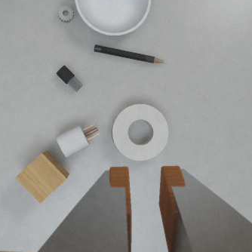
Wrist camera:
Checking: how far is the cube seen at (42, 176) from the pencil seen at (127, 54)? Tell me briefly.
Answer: About 18.2 centimetres, straight-line.
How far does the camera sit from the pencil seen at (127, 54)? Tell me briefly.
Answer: Approximately 38.3 centimetres.
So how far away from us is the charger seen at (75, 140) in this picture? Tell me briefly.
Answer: I'd estimate 35.4 centimetres.
